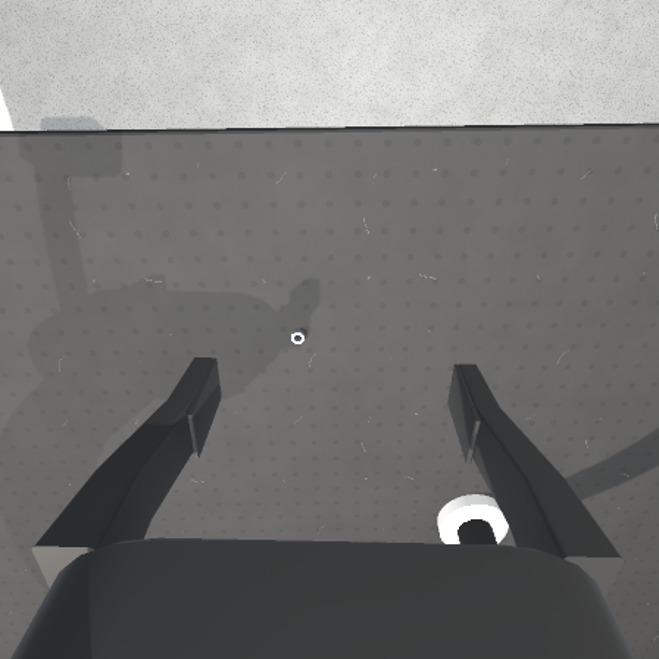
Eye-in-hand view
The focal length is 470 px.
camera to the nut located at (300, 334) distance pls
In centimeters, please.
48.8 cm.
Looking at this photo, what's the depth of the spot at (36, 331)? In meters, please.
0.500 m.
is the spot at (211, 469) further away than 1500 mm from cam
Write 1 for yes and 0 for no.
0
